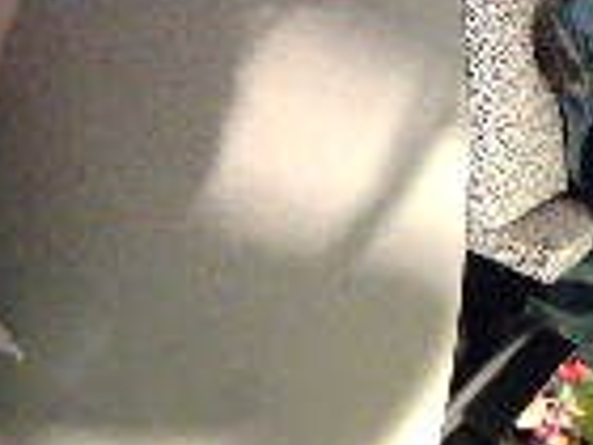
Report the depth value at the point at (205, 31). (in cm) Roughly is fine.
It's 7 cm away.
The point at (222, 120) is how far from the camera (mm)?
Close to 81 mm.
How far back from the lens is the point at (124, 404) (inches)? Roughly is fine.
Depth: 3 in.
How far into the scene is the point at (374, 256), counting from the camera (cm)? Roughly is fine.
About 11 cm from the camera.
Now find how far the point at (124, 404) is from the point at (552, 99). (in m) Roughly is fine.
It comes to 0.91 m.
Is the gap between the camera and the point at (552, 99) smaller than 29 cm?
no
